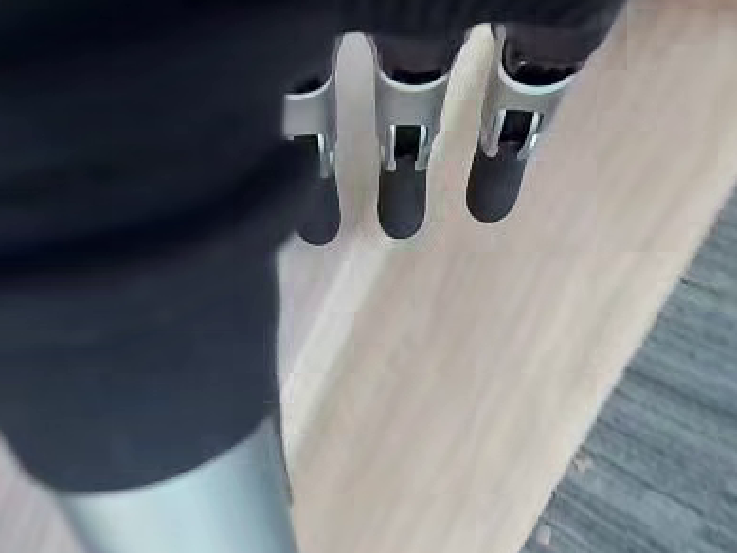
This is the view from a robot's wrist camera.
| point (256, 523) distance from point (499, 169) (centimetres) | 11.6 |
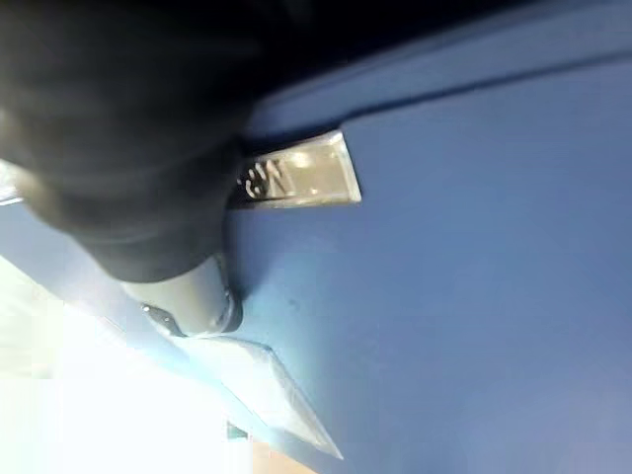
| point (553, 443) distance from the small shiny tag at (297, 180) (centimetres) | 10.0 |
